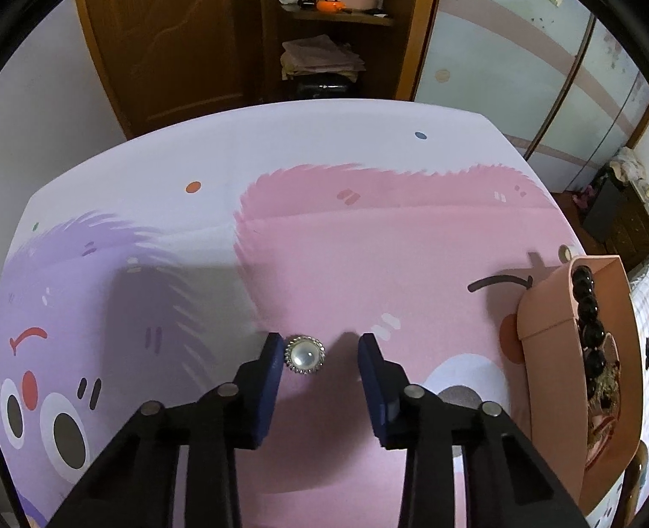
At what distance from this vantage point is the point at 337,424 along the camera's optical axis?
0.363ft

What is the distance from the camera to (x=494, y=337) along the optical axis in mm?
135

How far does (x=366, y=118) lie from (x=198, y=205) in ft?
0.591

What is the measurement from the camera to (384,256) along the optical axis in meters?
0.158

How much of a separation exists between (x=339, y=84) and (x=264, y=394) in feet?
3.440

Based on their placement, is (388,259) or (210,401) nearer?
(210,401)

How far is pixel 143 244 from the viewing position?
0.152m

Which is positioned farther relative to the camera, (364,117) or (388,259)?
(364,117)

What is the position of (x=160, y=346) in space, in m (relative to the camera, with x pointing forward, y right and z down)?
(0.122, -0.092, 0.046)

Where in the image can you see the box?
(545, 310)

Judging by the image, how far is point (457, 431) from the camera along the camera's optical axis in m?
0.062

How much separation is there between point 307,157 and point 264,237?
82 mm

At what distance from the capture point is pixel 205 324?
13.1cm

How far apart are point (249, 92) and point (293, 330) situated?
56.45 inches

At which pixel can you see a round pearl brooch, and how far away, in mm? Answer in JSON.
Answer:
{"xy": [304, 355], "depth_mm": 124}

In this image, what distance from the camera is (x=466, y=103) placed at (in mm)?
713

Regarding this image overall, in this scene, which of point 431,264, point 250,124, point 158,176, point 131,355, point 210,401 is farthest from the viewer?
point 250,124

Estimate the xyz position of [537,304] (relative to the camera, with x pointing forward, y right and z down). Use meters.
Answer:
(0.120, 0.130, 0.023)

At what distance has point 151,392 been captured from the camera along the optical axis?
109 millimetres
